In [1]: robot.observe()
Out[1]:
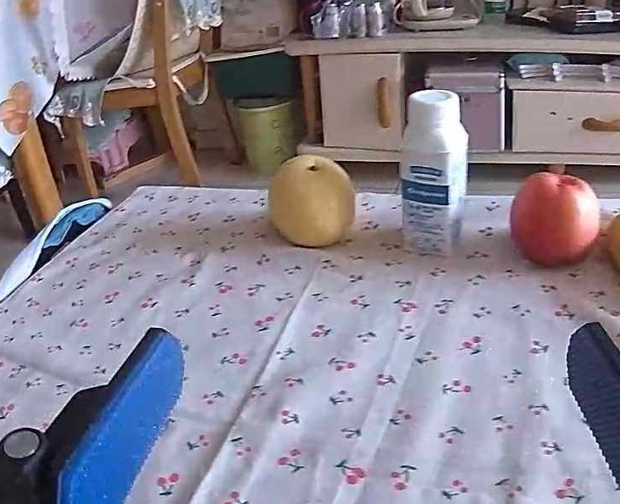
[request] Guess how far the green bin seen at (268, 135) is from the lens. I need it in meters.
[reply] 1.672 meters
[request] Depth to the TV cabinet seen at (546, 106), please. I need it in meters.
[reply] 1.281 meters
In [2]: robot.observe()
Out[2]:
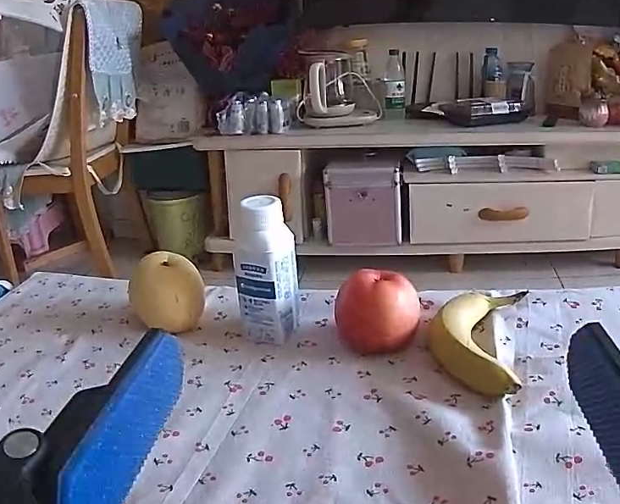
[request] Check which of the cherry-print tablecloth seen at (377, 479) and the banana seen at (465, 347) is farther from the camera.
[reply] the banana
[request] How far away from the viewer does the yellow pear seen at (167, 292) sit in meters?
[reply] 0.504 meters
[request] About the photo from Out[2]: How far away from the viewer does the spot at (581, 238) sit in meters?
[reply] 1.418 meters
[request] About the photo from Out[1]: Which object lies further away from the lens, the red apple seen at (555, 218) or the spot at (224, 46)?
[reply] the spot at (224, 46)
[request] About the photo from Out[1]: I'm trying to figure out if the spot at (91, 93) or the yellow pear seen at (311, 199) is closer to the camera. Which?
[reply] the yellow pear seen at (311, 199)
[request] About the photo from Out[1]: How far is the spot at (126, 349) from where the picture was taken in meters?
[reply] 0.392 meters
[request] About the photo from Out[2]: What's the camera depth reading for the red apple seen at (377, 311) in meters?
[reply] 0.449 meters
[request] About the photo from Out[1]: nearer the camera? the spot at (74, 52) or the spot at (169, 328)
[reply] the spot at (169, 328)
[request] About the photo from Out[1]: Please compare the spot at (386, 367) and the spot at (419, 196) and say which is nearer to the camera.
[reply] the spot at (386, 367)
